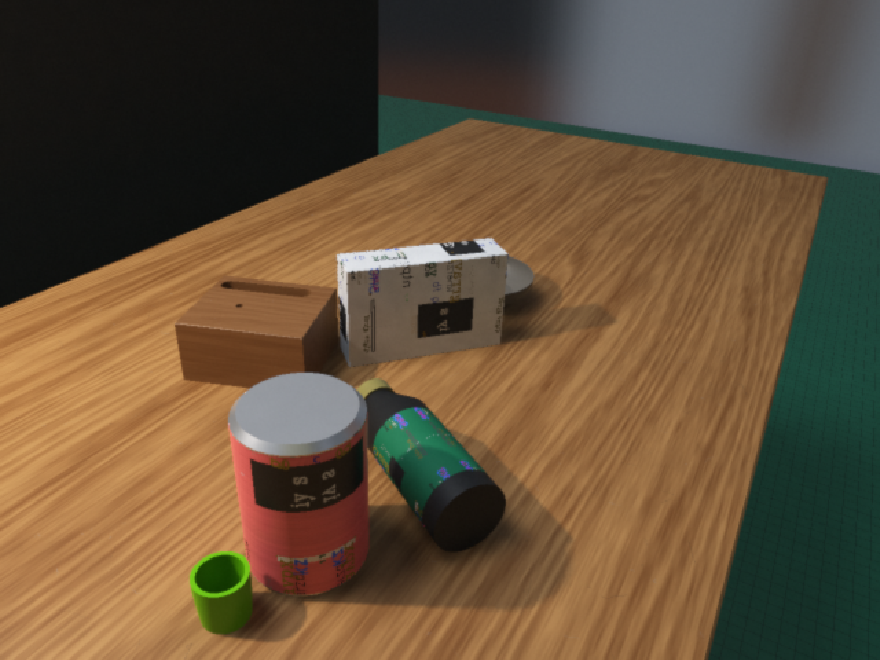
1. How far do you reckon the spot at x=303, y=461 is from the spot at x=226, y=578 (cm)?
10.1 cm.
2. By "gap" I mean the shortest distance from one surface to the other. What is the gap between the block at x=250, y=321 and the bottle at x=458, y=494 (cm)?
6.0 cm.
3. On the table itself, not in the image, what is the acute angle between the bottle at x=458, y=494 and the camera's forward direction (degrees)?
30 degrees.
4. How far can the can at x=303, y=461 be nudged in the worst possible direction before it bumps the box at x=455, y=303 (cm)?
17.3 cm.
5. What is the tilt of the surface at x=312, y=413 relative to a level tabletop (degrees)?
0 degrees.
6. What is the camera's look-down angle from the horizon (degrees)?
29 degrees.
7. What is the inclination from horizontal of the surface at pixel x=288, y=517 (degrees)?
90 degrees.
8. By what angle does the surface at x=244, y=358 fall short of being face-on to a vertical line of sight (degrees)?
90 degrees.
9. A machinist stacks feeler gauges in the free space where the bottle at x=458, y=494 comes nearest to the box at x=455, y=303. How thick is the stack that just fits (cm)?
7.9 cm.
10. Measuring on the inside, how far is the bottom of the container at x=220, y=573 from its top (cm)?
2.8 cm.
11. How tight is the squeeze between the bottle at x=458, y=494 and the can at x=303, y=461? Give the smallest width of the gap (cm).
2.6 cm.
